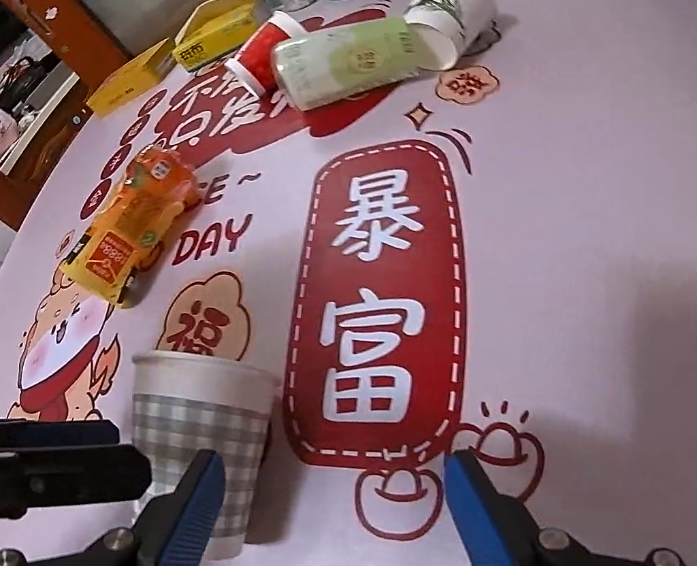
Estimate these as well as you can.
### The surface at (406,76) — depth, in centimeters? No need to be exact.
~30 centimeters

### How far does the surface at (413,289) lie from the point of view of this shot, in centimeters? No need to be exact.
~21 centimeters

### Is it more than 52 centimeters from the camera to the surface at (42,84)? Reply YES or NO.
YES

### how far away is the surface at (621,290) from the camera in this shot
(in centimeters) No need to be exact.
~17 centimeters

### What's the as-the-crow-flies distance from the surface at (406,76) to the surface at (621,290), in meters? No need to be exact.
~0.23 meters

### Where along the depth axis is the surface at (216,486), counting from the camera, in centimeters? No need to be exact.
~10 centimeters

